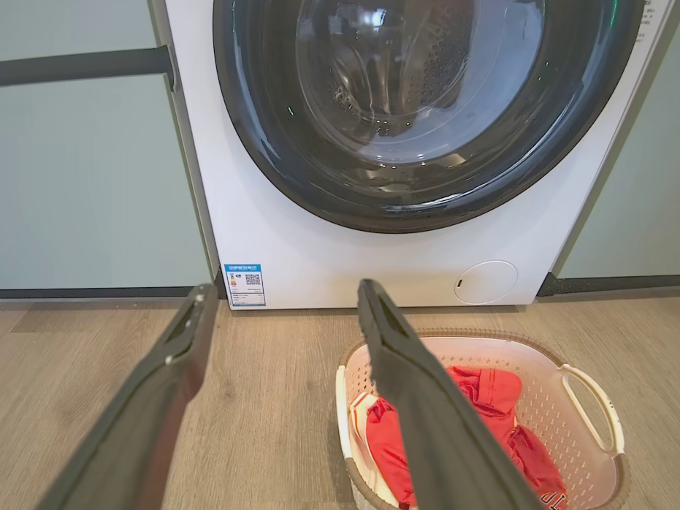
How far does the camera sit from the spot at pixel <11, 190>? Answer in a sentence.

The depth of the spot at pixel <11, 190> is 0.516 meters.

The spot at pixel <293, 400> and the spot at pixel <272, 269>: distance? Answer in a sentence.

From the spot at pixel <293, 400> to the spot at pixel <272, 269> it is 0.228 meters.

Tell me if the spot at pixel <193, 41> is farther away than the spot at pixel <570, 274>.

No.

Estimate how far from the lens the spot at pixel <220, 129> is. Answer in a sentence.

The spot at pixel <220, 129> has a depth from the camera of 0.479 meters.

Camera-to-spot at pixel <280, 284> range? Answer in a sentence.

The spot at pixel <280, 284> is at a depth of 0.677 meters.

